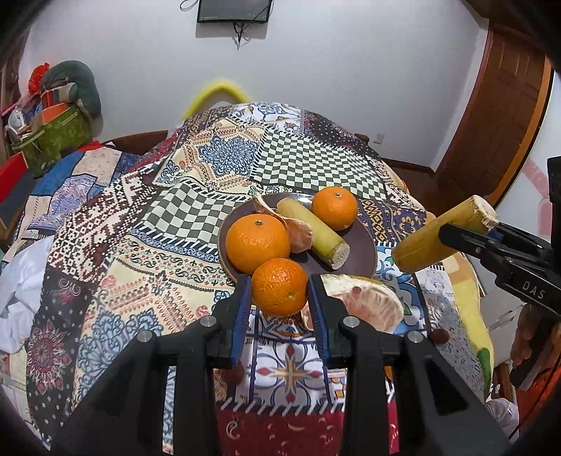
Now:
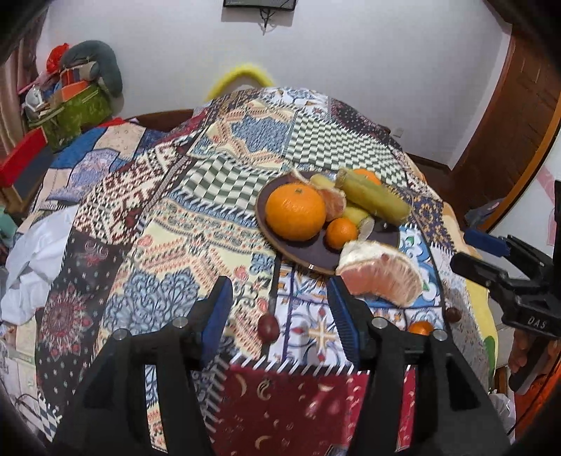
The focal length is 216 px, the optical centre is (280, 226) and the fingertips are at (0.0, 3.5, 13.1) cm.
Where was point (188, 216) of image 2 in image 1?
[150, 253]
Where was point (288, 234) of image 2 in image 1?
[249, 270]
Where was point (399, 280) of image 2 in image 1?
[375, 311]
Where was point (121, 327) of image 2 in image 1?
[93, 367]
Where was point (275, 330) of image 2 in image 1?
[239, 372]
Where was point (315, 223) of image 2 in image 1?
[277, 256]
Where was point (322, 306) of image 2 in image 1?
[290, 344]
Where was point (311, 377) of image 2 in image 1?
[280, 418]
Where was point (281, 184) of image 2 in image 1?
[243, 215]
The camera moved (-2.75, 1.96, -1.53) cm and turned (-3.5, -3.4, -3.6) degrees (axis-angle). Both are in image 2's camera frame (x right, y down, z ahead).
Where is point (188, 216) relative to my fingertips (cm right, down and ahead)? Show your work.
Same point in image 1: (150, 253)
Lens distortion: too large to triangulate
Estimated depth ≈ 23.4 cm
Right of the camera ≈ -10.7 cm
Down from the camera ≈ -1.1 cm
From the fingertips = (right, down, depth) - fingertips = (-10.7, -1.1, 23.4) - (0.0, 3.5, 13.1) = (-10.7, -4.6, 10.3) cm
Between the fingers? no
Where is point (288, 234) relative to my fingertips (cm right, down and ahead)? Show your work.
Same point in image 1: (249, 270)
Lens distortion: small
Corrected for the turn = (249, 270) rotated by (3.5, 3.4, 3.6) degrees = (260, 255)
Shift in x = 260 - 288 = -28 px
Pixels from centre = 260 - 280 = -20 px
Depth = (focal length × move right - pixels from centre × move ahead) / shift = (216 × (-2.75) - (-20) × (-1.53)) / (-28) = (-594 - 30.6) / (-28) = -624.6 / (-28) = 22.3 cm
Right of the camera = (x - centre x) × depth / focal length = (288 - 280) × 22.3 / 216 = 0.8 cm
Down from the camera = (y - centre y) × depth / focal length = (234 - 226) × 22.3 / 216 = 0.8 cm
From the fingertips = (right, down, depth) - fingertips = (0.8, 0.8, 22.3) - (0.0, 3.5, 13.1) = (0.8, -2.7, 9.2) cm
Between the fingers? no
